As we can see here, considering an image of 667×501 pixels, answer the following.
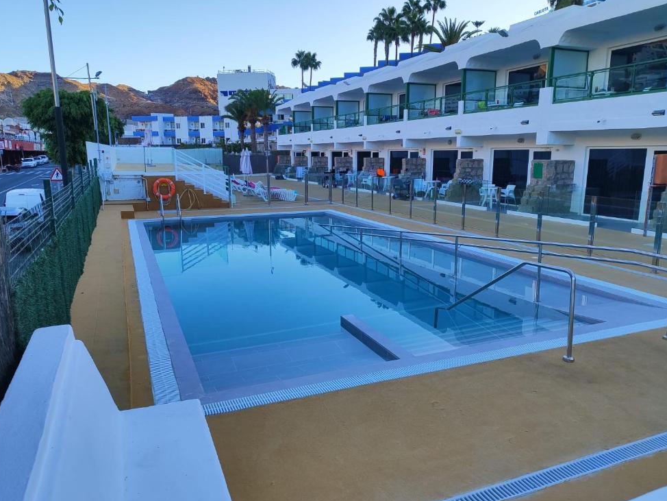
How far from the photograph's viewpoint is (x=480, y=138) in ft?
64.4

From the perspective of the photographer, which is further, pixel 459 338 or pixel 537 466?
pixel 459 338

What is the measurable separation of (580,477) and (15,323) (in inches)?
144

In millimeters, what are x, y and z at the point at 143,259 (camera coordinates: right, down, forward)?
(-3753, 175, 9766)

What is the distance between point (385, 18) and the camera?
167 ft

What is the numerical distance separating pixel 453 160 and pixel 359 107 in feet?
41.1

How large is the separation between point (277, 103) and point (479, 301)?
44.4m

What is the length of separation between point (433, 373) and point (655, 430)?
5.62 feet

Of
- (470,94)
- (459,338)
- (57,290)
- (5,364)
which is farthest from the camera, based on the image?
(470,94)

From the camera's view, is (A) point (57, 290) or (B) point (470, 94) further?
(B) point (470, 94)

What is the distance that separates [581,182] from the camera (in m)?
16.0

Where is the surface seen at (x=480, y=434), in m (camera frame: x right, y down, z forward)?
(1.04, 1.30, 3.51)

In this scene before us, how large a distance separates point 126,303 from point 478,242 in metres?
7.86

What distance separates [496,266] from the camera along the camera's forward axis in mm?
9824

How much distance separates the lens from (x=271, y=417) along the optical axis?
3.75 meters

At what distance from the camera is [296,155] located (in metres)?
40.8

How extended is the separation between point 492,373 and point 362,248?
7.94 m

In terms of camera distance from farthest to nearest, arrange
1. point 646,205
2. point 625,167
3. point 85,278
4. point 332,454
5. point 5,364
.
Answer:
point 625,167 > point 646,205 > point 85,278 > point 332,454 > point 5,364

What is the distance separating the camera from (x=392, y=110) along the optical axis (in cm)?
2606

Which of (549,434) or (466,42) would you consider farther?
(466,42)

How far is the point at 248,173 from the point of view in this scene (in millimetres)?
39479

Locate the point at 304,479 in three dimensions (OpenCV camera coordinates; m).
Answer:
(-0.18, 1.39, 3.01)

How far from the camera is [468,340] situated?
6643mm
